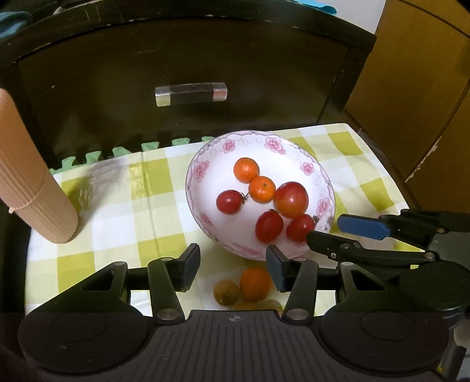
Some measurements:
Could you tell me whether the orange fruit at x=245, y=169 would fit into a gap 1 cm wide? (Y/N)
N
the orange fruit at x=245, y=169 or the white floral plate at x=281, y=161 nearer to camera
The orange fruit
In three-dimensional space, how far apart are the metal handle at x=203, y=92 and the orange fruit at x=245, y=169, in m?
About 0.108 m
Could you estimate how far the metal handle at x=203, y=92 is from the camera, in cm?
About 24.2 cm
